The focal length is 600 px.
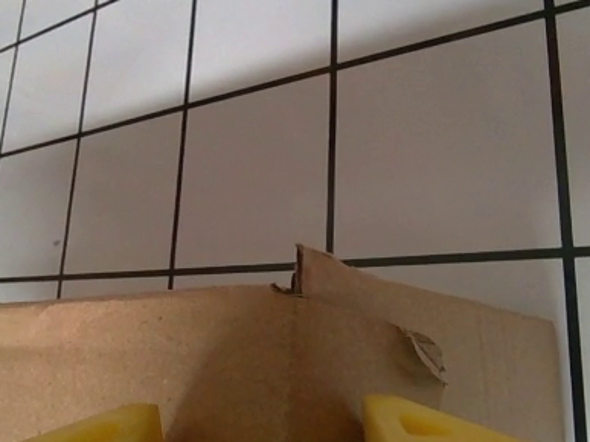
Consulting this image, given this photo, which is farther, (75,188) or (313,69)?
(75,188)

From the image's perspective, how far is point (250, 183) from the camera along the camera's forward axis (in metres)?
0.318

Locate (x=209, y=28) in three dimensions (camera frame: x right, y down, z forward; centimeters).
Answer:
(-5.2, -11.7, 36.0)

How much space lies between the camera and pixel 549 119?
9.66 inches

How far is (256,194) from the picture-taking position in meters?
0.314

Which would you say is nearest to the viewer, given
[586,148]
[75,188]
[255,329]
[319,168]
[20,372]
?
[255,329]

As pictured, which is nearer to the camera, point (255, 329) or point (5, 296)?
point (255, 329)

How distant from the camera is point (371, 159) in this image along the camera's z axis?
0.283 metres

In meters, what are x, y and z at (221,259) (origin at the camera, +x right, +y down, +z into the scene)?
(-0.039, 0.020, 0.317)

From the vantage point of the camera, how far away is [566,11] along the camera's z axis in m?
0.251

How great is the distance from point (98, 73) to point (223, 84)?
0.120m

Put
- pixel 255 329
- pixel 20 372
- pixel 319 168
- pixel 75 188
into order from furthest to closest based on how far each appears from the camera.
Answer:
1. pixel 75 188
2. pixel 319 168
3. pixel 20 372
4. pixel 255 329

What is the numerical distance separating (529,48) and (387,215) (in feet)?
0.296

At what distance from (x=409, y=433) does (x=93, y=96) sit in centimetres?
38.1

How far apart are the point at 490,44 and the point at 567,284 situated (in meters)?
0.106

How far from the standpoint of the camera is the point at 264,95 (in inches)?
12.84

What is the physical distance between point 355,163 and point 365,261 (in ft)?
0.154

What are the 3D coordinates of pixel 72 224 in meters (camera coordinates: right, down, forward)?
(-0.149, 0.003, 0.391)

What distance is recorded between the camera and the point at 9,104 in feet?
1.536

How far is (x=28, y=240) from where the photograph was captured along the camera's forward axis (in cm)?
41.5

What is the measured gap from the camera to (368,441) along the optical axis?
85 millimetres

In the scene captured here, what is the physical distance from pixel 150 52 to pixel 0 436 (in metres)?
0.316

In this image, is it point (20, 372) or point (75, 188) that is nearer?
point (20, 372)
